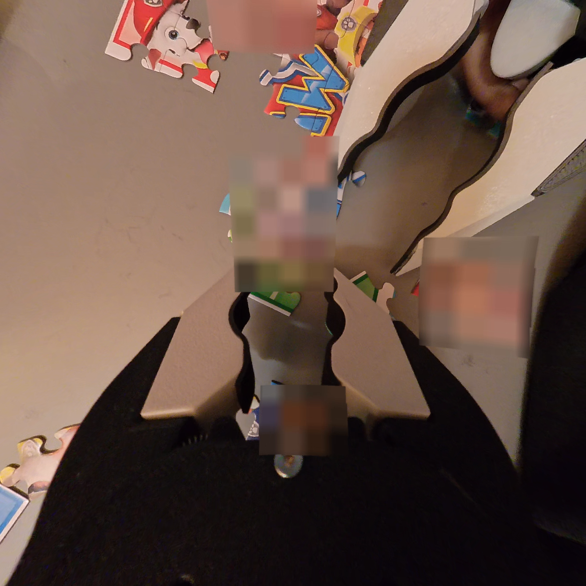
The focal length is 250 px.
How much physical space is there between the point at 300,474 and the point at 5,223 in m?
0.206

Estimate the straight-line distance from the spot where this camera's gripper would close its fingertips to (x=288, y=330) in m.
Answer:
0.038

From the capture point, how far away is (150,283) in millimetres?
148

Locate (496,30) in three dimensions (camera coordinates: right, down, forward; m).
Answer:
(0.094, -0.120, 0.113)

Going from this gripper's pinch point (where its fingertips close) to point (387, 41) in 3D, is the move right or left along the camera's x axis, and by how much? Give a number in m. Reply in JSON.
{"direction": "right", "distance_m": 0.038}

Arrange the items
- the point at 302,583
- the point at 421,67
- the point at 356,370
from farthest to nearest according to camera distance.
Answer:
the point at 421,67, the point at 356,370, the point at 302,583

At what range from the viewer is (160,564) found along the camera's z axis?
0.125ft

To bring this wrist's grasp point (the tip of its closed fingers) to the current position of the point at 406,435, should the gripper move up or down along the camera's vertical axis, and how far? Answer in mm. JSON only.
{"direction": "down", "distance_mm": 48}

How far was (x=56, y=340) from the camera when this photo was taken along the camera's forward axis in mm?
142

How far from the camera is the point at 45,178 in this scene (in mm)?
144

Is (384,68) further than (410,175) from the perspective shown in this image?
No

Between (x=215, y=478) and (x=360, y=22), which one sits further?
(x=360, y=22)

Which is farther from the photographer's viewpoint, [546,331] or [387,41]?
[546,331]

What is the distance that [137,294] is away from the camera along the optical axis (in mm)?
147

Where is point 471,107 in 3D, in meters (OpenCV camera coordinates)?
(0.121, -0.126, 0.168)

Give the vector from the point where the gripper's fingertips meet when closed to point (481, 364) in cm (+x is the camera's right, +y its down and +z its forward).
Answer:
(12.6, 6.2, 1.1)

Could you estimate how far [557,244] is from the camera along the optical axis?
0.171m

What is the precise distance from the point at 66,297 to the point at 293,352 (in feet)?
0.451

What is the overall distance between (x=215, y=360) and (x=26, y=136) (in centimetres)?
18.6

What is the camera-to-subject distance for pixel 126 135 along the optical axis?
0.488 feet

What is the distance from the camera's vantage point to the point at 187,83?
6.01 inches

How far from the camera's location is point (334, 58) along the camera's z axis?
161 millimetres

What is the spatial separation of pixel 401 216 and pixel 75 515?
0.610 feet

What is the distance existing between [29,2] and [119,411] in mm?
245

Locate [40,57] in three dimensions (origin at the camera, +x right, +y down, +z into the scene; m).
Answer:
(-0.149, -0.139, 0.145)

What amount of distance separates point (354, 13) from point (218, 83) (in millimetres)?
103

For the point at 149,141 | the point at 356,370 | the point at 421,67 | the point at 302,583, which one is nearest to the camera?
the point at 302,583
